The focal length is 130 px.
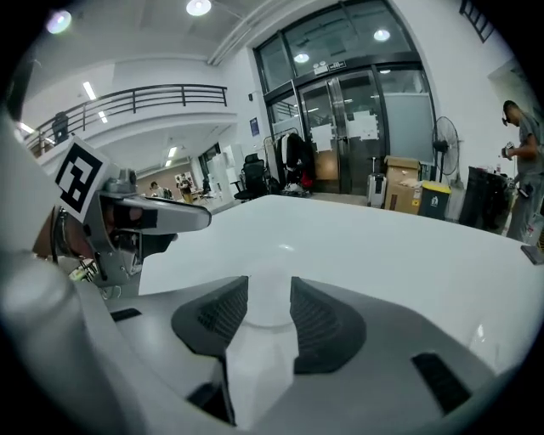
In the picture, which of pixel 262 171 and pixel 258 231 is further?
pixel 262 171

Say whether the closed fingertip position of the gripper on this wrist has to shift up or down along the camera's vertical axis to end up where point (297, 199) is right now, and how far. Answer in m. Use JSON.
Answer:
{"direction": "up", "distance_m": 0.120}

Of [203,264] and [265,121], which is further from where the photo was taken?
[265,121]

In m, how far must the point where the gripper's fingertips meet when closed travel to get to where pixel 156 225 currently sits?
0.127

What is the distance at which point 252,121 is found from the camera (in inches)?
117.18

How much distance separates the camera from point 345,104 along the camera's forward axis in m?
1.777

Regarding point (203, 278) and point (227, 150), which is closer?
point (203, 278)

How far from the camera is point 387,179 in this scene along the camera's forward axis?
150.6 centimetres

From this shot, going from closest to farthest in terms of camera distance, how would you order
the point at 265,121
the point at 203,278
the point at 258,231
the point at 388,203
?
the point at 203,278, the point at 258,231, the point at 388,203, the point at 265,121

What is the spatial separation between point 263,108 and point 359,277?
3854 millimetres

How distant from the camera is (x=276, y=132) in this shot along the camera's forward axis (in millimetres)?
3027

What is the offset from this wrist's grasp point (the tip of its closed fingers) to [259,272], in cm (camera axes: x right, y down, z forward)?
(-1.5, 5.1, 11.4)

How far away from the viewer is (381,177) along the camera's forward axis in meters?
1.442

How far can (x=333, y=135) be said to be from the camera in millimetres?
2216

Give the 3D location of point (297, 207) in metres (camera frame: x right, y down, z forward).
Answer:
(0.093, -0.026, 0.450)

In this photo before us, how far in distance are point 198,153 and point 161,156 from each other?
1.521 m

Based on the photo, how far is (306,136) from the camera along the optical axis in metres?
2.587

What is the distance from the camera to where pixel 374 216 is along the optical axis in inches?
11.62

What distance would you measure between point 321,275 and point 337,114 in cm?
298.3

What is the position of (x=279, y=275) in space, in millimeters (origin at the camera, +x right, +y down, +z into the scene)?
(13, 103, 207)

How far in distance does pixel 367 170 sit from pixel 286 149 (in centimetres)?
164.1

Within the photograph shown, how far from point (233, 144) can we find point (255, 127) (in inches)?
35.69

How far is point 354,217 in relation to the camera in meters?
0.315

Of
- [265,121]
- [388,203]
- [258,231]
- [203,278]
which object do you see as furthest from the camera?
[265,121]

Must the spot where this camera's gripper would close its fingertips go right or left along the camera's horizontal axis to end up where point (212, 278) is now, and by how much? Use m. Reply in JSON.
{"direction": "left", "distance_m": 0.109}

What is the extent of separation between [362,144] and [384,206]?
127.6 cm

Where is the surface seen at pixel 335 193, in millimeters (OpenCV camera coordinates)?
(1448, -499, 2732)
